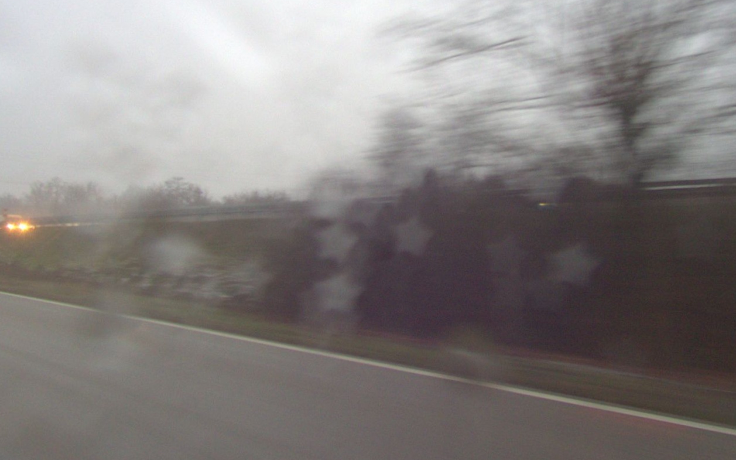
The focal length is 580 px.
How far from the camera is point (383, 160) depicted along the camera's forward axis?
16.7 metres

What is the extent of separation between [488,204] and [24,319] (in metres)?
8.90

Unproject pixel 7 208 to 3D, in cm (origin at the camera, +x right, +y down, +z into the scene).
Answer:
(-3687, -215, 5998)

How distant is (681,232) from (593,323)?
2050 millimetres

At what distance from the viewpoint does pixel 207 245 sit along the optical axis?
29.9m

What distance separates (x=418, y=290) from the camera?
12269 mm

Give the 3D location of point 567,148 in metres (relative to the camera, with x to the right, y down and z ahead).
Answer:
(4.29, -1.69, 12.47)

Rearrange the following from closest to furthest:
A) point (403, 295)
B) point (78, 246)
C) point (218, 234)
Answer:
point (403, 295) → point (218, 234) → point (78, 246)

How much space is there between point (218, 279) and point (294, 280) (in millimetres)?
13309

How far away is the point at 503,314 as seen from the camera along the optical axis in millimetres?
10759

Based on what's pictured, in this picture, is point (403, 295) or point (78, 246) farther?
point (78, 246)

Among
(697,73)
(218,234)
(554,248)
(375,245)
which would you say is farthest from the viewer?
(218,234)

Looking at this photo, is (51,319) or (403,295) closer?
(51,319)

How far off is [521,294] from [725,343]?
3158 mm

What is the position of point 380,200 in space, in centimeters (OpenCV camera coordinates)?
(32, -69, 1398)

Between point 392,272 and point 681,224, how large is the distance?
616 centimetres

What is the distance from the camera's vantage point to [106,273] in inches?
1288

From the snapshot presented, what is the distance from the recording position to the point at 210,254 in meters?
29.1

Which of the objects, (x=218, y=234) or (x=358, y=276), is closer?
(x=358, y=276)

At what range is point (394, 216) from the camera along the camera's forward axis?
1284cm

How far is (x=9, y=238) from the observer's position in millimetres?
51322

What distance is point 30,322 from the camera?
33.8ft

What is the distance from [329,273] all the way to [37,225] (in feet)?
150
